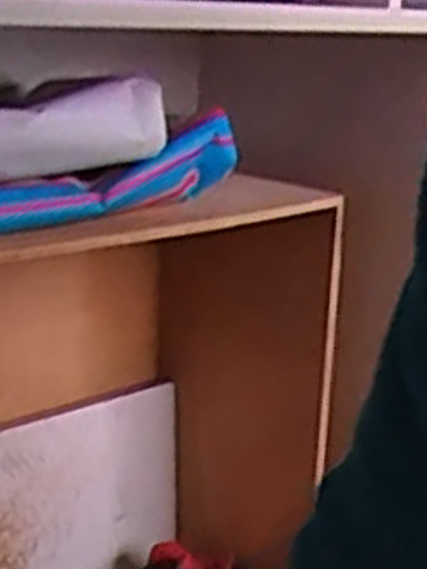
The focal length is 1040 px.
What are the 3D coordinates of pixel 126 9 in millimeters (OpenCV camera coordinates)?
(-54, -169, 679)

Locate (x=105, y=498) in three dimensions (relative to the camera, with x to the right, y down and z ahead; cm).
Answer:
(-13.5, 26.6, 127.7)

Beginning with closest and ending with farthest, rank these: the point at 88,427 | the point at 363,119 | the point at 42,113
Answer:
the point at 42,113 → the point at 363,119 → the point at 88,427

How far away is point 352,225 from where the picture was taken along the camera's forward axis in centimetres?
111.9

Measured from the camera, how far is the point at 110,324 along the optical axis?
125.5 centimetres

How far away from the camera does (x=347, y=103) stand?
1109 mm

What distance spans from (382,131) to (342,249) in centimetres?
12.8

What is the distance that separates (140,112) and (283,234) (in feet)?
0.646

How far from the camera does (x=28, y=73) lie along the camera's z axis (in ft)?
3.585

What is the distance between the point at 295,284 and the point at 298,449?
231 mm

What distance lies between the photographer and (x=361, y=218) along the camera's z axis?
1.130 meters

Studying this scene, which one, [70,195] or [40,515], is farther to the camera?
[40,515]

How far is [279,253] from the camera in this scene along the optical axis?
1049 millimetres

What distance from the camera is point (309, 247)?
1081 mm

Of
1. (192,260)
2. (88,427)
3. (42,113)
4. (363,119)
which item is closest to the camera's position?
(42,113)

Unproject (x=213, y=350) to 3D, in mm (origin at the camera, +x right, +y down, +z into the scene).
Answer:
(0, 69, 1076)

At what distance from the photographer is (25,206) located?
87.2 centimetres

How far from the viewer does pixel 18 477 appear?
1.174 metres

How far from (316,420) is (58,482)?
0.317 m

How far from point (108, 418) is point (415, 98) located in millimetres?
507

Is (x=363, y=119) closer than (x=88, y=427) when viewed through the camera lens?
Yes

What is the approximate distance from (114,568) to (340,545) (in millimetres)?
973

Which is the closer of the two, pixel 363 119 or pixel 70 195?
pixel 70 195
